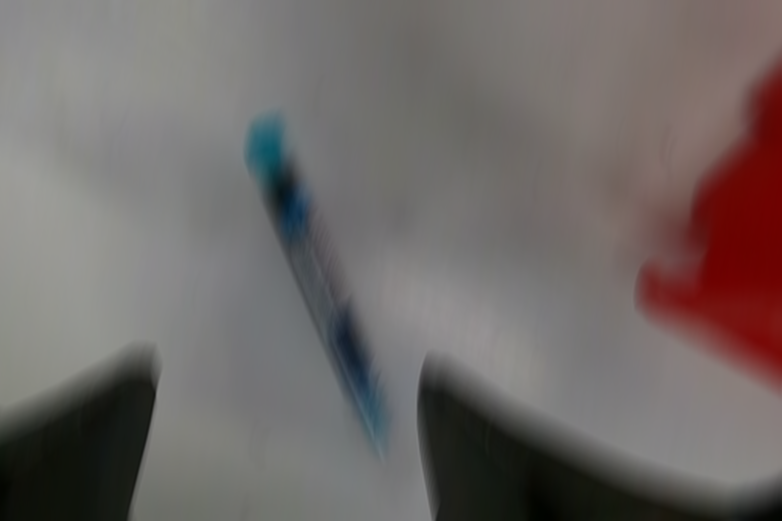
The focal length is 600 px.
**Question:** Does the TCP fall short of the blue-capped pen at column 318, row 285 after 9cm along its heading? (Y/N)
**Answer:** N.

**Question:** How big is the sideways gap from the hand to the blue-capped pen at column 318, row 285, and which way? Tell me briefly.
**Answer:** Looks like 0.9cm to the right.

